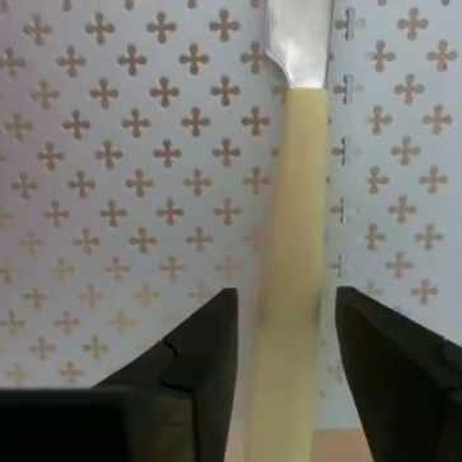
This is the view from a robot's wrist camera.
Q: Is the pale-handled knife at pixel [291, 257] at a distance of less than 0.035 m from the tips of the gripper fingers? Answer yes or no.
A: Yes
